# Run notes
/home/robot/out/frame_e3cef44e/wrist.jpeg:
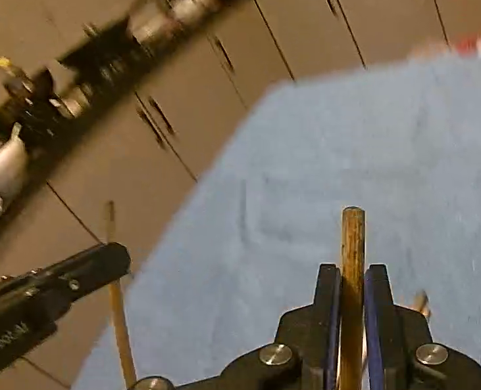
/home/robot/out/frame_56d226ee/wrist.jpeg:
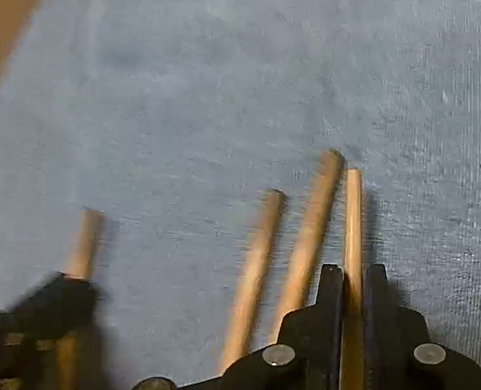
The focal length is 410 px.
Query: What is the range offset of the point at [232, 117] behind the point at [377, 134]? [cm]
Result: 3.3 cm
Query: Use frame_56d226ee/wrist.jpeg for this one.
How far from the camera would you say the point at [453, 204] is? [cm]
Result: 12.8 cm
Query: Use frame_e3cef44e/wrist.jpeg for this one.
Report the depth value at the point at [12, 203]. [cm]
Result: 90.0 cm
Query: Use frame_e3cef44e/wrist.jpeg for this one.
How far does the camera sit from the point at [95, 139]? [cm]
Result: 108.4 cm
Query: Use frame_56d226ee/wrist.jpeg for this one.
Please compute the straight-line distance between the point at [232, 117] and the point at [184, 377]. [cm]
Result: 11.5 cm
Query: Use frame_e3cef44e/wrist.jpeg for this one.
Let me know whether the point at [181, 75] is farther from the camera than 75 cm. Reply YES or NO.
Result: YES
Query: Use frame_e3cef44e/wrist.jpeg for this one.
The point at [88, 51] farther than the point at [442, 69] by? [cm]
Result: 86.1 cm
